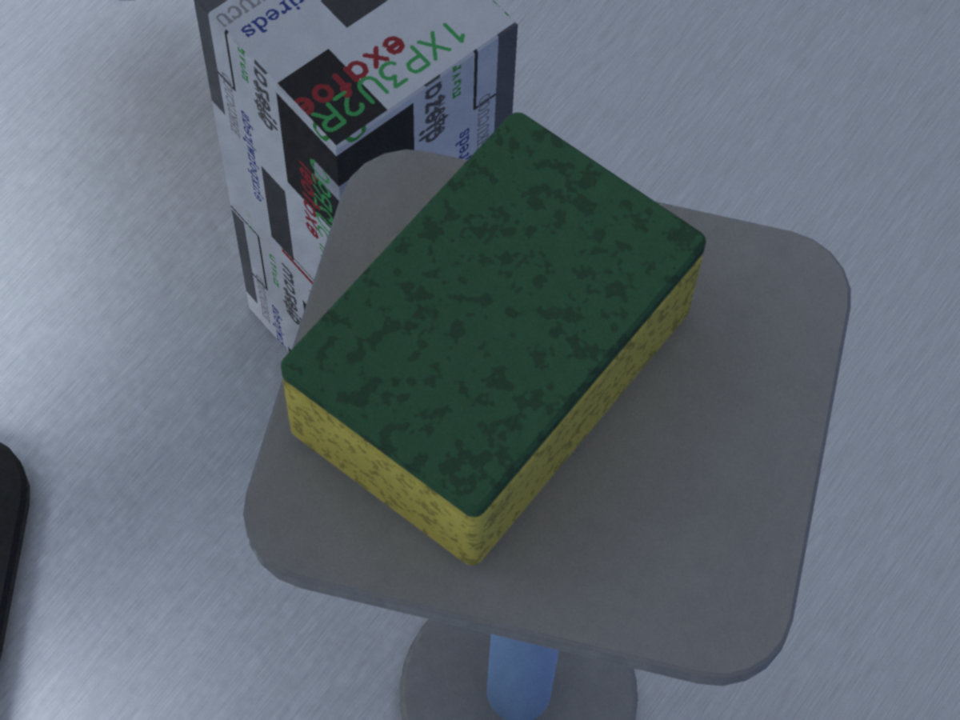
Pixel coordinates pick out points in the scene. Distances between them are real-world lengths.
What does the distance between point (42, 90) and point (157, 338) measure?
130 mm

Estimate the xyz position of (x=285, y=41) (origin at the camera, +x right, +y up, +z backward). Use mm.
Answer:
(-60, 98, -621)

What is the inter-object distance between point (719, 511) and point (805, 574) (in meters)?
0.285

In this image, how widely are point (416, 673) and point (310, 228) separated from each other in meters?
0.175

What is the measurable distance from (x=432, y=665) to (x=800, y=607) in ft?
0.464

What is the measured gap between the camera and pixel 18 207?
834 mm

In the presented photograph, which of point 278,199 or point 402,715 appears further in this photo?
point 402,715

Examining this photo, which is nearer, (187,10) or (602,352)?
(602,352)

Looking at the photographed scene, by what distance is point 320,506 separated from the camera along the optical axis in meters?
0.495

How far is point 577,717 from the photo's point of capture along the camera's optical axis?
2.415 ft

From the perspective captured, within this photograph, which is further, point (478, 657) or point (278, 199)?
point (478, 657)

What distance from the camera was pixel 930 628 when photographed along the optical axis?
762 millimetres

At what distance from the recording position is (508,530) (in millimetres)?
494

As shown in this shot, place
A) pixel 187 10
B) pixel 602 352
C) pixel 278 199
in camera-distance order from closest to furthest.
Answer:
pixel 602 352 → pixel 278 199 → pixel 187 10

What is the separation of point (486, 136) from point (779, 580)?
233 millimetres

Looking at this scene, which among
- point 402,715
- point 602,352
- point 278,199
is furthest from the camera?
point 402,715

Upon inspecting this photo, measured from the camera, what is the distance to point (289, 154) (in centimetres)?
64.5

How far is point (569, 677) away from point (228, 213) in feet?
0.794

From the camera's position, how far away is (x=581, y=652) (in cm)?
48.5

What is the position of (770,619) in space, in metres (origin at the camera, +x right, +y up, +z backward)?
(0.070, -0.062, -0.485)

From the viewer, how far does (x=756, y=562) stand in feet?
1.611

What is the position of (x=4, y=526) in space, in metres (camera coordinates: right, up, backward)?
(-0.179, -0.063, -0.762)

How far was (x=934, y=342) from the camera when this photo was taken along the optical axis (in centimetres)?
81.5
